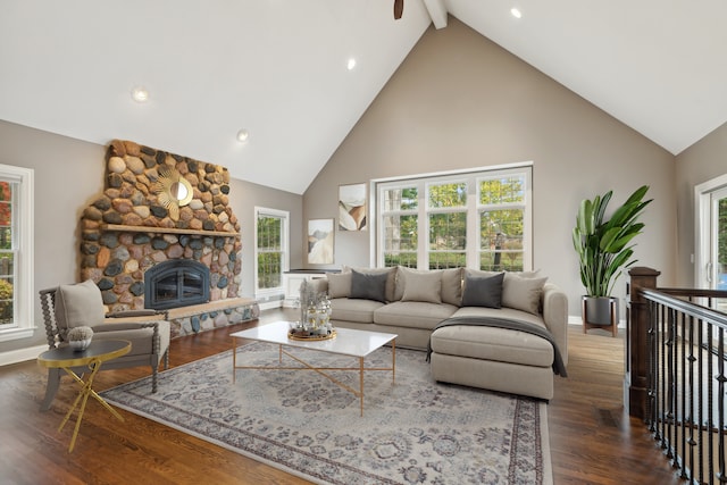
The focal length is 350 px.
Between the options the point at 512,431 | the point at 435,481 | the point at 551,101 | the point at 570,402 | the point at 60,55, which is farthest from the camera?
the point at 551,101

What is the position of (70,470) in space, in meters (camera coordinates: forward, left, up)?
(1.89, 1.58, -1.23)

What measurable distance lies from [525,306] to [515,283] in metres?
0.28

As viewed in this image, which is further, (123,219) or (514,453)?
(123,219)

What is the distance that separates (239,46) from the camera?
4.25 metres

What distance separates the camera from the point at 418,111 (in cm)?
632

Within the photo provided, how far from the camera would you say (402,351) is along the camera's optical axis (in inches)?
155

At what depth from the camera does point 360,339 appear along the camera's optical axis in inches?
119

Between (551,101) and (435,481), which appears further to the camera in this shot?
(551,101)

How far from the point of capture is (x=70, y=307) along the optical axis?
9.54ft

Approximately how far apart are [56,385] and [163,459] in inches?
49.9

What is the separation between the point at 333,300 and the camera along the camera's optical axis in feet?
15.2

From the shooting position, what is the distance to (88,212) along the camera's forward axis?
163 inches

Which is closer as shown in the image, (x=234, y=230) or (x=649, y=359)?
(x=649, y=359)

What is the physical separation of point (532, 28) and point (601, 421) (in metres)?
4.40

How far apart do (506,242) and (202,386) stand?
4.90 metres

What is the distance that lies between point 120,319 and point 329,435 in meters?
2.99

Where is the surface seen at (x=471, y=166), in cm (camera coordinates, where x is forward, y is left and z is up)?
(589, -182, 128)

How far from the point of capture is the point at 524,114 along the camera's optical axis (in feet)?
18.1

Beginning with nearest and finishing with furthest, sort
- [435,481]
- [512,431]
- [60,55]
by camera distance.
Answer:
1. [435,481]
2. [512,431]
3. [60,55]

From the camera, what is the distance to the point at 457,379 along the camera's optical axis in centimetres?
293

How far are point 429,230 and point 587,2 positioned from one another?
13.0ft

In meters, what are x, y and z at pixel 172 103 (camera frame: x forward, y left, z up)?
(4.35, 2.38, 1.72)
